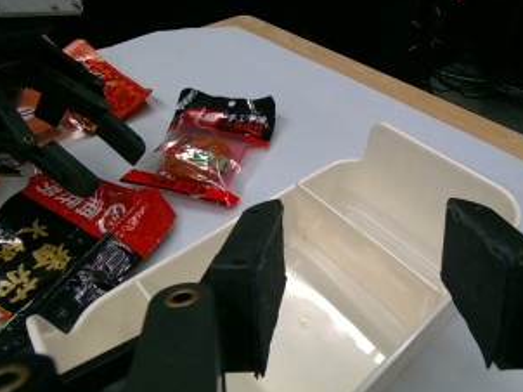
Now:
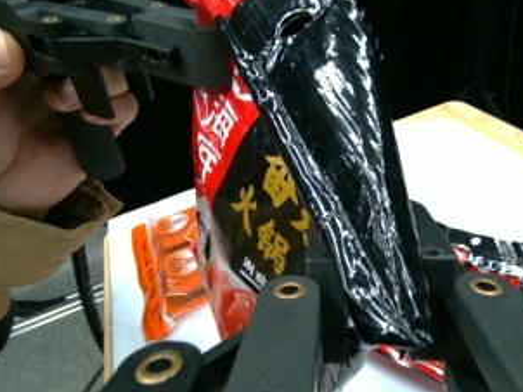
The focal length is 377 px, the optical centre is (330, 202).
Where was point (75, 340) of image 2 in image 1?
out of view
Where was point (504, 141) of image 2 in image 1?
[280, 42]
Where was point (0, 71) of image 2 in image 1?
out of view
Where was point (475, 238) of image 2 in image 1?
[231, 101]
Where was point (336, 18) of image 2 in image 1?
moved
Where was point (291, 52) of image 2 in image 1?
moved
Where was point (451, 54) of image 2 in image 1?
out of view
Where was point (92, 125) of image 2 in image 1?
out of view
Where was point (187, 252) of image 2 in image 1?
out of view
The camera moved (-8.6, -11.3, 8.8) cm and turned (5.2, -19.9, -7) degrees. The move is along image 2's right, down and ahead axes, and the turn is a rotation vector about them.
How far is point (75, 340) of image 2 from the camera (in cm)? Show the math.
In image 1: out of view, so can't triangulate
Depth ≈ 116.9 cm
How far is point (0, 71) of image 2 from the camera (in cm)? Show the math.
In image 1: out of view, so can't triangulate
Depth ≈ 14.7 cm
